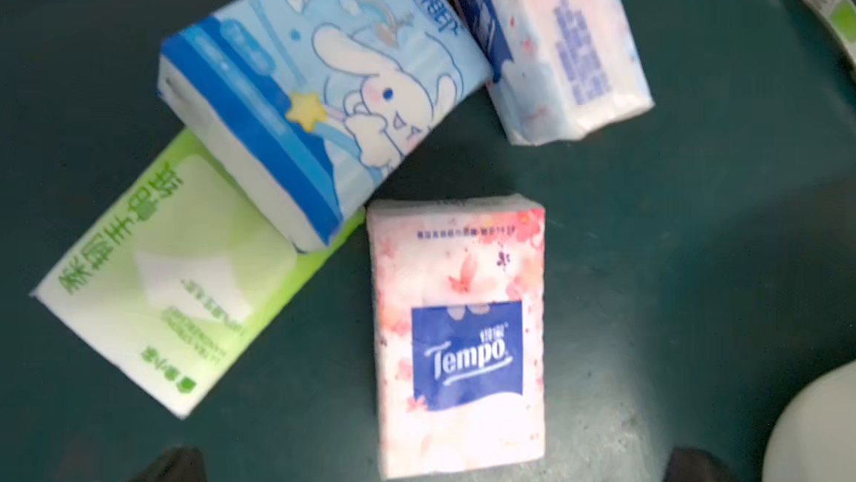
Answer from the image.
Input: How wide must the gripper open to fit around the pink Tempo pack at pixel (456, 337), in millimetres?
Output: 43mm
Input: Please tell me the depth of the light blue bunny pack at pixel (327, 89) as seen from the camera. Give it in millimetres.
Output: 117mm
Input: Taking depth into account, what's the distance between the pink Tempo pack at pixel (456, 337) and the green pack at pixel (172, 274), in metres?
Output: 0.076m
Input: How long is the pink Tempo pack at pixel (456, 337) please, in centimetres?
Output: 6.7cm
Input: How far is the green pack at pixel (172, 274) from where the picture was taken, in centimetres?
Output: 13.1cm
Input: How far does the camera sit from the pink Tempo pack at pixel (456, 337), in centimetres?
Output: 12.8cm
